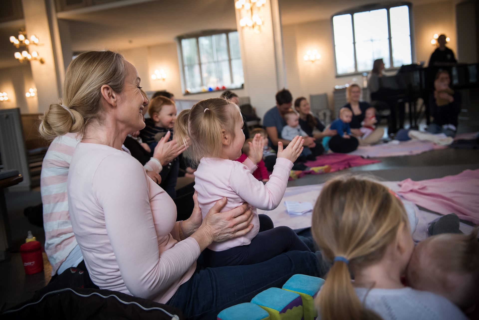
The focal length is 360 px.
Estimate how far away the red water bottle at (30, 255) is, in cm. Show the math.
Opposite edges: (28, 231), (35, 273)
Real size ~ 26.7 cm
Size in pixels = sqrt((35 - 28)**2 + (273 - 231)**2) = 43 px
Distance = focal length * real size / size in pixels = 360 * 26.7 / 43 = 223.5 cm
